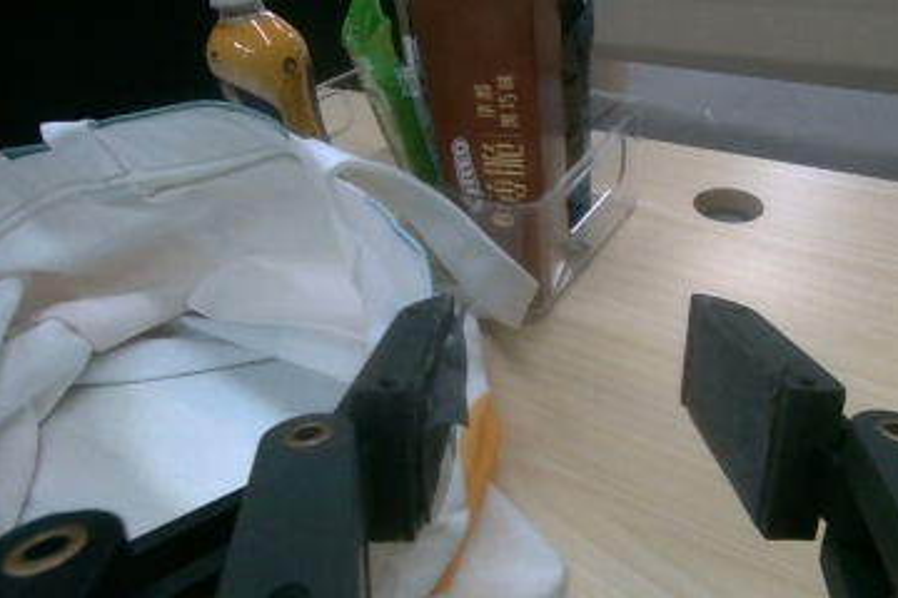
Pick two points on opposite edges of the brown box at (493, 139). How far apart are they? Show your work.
Physical span ≈ 6.3 cm
Endpoints: (438, 142), (562, 136)
Span in pixels = √((562 - 438)² + (142 - 136)²) = 124 px
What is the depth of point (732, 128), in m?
1.912
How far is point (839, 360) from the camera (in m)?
0.280
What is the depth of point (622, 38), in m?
1.536
